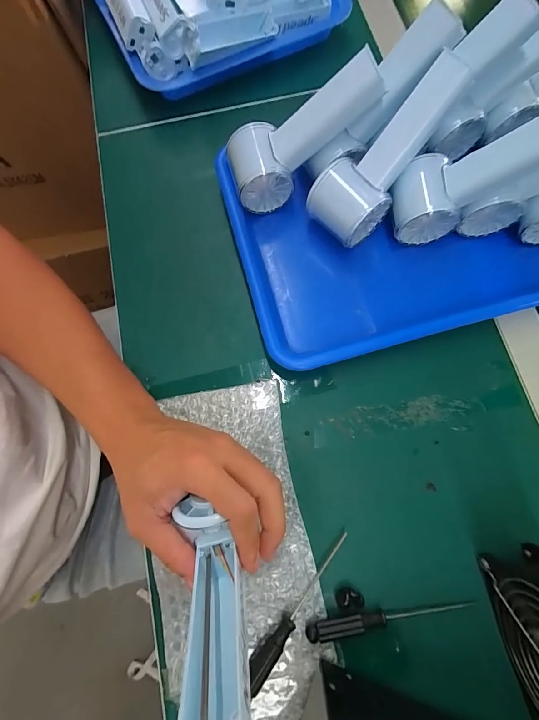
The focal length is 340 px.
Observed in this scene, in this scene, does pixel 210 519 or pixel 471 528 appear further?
pixel 471 528

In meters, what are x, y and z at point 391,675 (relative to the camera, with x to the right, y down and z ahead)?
(0.089, 0.228, 0.247)

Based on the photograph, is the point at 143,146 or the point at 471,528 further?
the point at 143,146

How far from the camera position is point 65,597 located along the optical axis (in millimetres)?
427

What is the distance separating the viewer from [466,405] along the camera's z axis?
0.300 m

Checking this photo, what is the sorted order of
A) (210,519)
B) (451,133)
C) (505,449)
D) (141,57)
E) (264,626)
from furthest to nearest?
(141,57) > (451,133) > (505,449) > (264,626) > (210,519)

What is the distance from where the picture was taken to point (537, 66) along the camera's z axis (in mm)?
295

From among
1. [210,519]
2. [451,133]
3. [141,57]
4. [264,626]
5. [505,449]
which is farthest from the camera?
[141,57]

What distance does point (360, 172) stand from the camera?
0.297m

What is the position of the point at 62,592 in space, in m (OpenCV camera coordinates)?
(-0.256, 0.287, 0.422)

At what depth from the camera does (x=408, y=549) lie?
0.895 ft

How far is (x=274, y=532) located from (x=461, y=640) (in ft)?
0.581

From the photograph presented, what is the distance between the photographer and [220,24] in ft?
1.165

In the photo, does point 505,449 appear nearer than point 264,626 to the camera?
No

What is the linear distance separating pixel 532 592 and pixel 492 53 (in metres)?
0.393

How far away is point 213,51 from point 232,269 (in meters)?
0.230

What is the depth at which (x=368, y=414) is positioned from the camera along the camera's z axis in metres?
0.301

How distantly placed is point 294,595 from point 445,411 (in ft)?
0.641

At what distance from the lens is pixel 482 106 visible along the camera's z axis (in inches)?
12.38

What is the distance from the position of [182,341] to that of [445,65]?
0.306 m

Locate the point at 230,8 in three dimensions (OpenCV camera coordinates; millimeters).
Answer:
(-43, -385, 375)

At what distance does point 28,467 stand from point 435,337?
1.249 ft

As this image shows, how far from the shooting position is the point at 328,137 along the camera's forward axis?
0.298m
